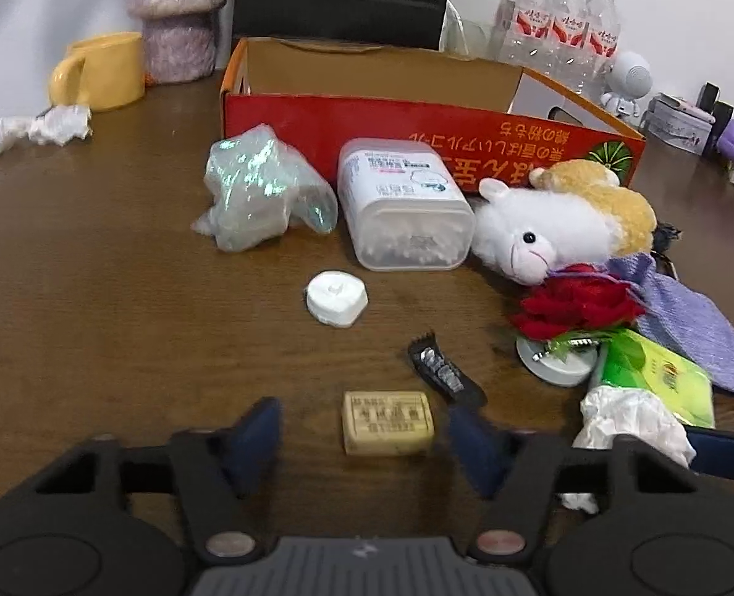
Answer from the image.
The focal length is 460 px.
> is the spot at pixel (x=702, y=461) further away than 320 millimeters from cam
no
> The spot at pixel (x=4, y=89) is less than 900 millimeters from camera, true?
yes
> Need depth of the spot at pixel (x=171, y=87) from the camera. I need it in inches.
roughly 19.5 inches
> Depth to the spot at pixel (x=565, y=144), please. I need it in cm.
roughly 30.8 centimeters
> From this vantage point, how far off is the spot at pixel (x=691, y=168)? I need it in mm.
roughly 559 millimeters
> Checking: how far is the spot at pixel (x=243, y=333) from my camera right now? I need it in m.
roughly 0.201 meters
